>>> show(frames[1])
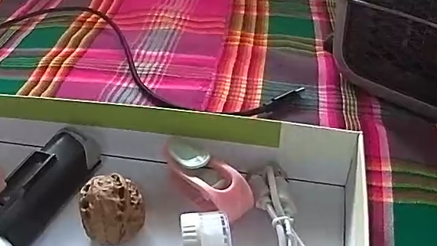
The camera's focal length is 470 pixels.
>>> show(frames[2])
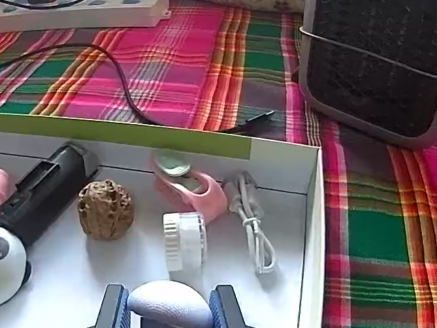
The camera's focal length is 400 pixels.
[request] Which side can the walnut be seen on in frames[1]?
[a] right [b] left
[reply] b
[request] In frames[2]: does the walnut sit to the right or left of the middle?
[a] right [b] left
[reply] b
